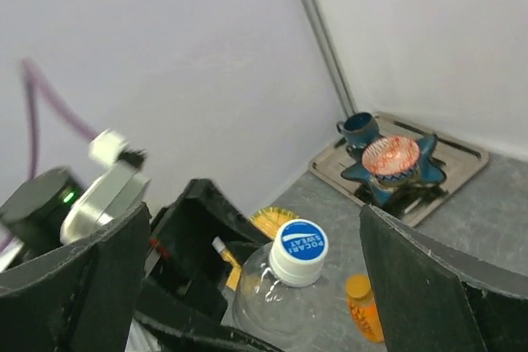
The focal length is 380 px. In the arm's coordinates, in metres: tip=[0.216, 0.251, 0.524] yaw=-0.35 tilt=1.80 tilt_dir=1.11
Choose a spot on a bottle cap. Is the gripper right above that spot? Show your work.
Bottle cap: pixel (298, 249)
Spot straight below the gripper: below the picture
Offset right in the picture ≈ -0.002 m
Offset up in the picture ≈ 0.031 m
Picture right, in the arm's axes = (cos(yaw), sin(yaw)) = (cos(-0.35), sin(-0.35)) = (0.939, -0.343)
Picture up, in the arm's axes = (-sin(yaw), cos(yaw)) = (0.343, 0.939)
Move = offset right × picture right + offset up × picture up = -0.002 × (0.939, -0.343) + 0.031 × (0.343, 0.939) = (0.009, 0.030) m
New position = tip + move = (0.216, 0.251) + (0.009, 0.030) = (0.225, 0.281) m
Length of the move = √(0.009² + 0.030²) = 0.031 m
Lined up (within 0.02 m)? 0.031 ≥ 0.02, so no
